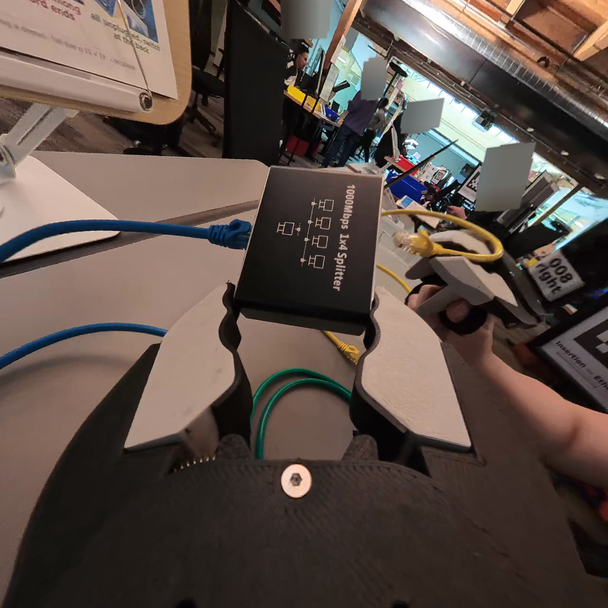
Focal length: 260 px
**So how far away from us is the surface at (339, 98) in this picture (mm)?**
Estimated at 4911 millimeters.

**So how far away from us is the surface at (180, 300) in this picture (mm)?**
Estimated at 261 millimeters.

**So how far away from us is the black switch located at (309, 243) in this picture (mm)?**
Estimated at 122 millimeters.

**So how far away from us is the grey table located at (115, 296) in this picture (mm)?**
Estimated at 229 millimeters.

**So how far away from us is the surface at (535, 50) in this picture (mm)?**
Estimated at 4087 millimeters.

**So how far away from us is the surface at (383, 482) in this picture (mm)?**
Estimated at 50 millimeters.

